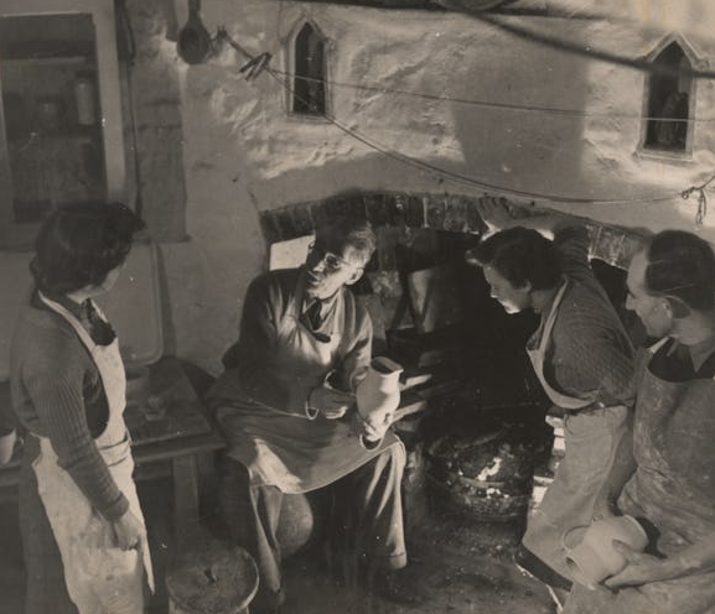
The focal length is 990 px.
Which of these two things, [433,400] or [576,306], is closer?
[576,306]

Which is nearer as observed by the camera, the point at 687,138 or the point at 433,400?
the point at 687,138

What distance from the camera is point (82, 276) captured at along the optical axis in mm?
2343

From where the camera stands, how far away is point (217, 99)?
2702 millimetres

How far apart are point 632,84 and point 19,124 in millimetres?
1556

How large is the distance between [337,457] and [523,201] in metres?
0.94

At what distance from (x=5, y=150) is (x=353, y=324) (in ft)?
3.67

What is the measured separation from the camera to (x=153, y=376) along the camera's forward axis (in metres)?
2.85

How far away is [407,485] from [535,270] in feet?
3.27

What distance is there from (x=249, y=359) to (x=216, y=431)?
234mm

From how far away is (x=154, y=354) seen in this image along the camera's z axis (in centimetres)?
284

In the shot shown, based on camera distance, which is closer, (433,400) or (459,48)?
(459,48)

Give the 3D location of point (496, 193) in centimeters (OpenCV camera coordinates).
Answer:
(40, -33, 283)

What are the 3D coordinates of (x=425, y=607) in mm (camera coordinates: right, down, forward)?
(210, 926, 3046)

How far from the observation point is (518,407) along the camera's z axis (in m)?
3.31

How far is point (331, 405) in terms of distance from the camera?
9.56 feet

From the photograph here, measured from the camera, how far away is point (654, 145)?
8.48 ft

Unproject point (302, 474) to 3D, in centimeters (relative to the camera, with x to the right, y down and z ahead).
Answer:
(-16, 51, 298)

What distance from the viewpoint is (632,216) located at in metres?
2.65

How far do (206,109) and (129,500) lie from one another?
1073 millimetres

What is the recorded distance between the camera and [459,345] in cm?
336
